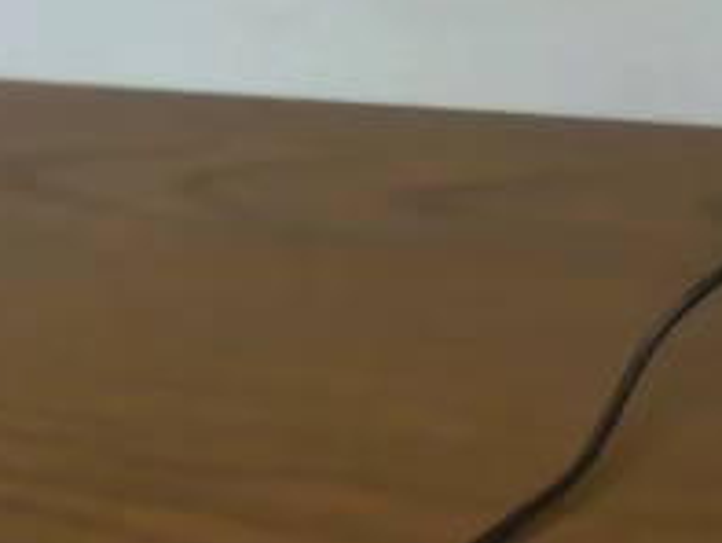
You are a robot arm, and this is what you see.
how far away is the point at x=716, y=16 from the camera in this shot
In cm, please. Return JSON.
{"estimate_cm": 56.8}
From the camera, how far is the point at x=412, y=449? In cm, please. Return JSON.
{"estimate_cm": 38.8}
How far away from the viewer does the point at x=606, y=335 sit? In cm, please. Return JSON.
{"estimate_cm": 43.1}
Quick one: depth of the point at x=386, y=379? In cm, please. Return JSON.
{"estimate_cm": 42.2}
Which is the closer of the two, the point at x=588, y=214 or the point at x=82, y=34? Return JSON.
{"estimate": "point at x=588, y=214"}
